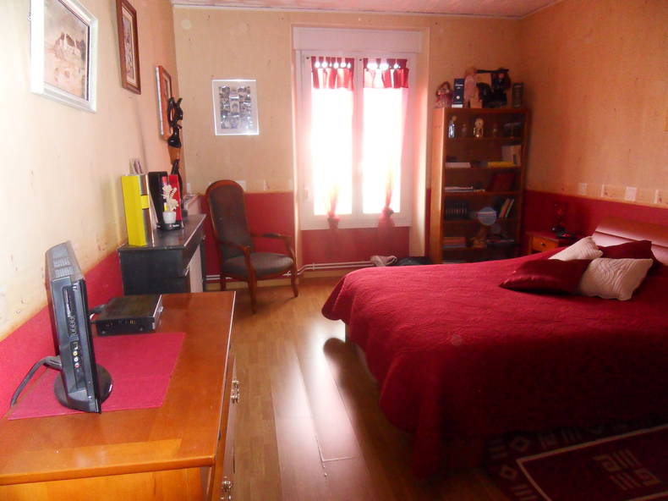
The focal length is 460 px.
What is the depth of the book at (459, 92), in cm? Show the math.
Opposite edges: (459, 77), (458, 107)
Real size: about 28.6 cm
Apparent size = sqrt((459 - 458)^2 + (107 - 77)^2) = 30 px
Depth = focal length * real size / apparent size = 460 * 28.6 / 30 = 438.5 cm
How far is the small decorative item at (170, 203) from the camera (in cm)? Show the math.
Opposite edges: (170, 184), (170, 229)
Real size: about 25.9 cm
Apparent size = 229 - 184 = 45 px
Depth = focal length * real size / apparent size = 460 * 25.9 / 45 = 264.8 cm
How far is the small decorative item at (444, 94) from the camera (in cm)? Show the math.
Opposite edges: (444, 81), (444, 107)
Real size: about 26.2 cm
Apparent size = 107 - 81 = 26 px
Depth = focal length * real size / apparent size = 460 * 26.2 / 26 = 463.5 cm
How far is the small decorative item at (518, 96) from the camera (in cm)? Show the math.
Opposite edges: (517, 82), (517, 107)
Real size: about 25.2 cm
Apparent size = 107 - 82 = 25 px
Depth = focal length * real size / apparent size = 460 * 25.2 / 25 = 463.7 cm
